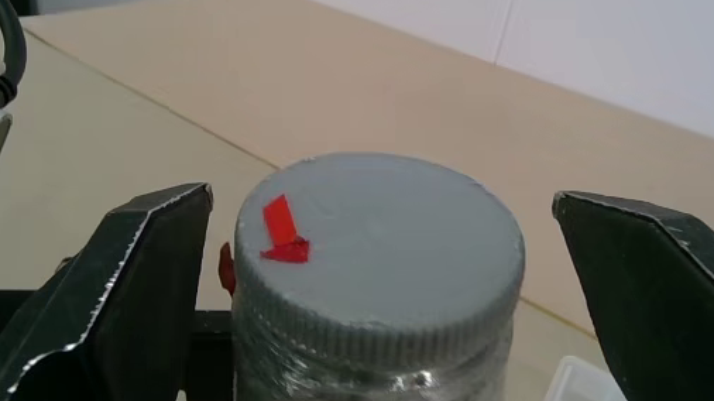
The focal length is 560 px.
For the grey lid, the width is 4.1 cm.
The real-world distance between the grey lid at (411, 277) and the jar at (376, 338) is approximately 1.0 cm.
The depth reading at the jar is 6.9 cm.
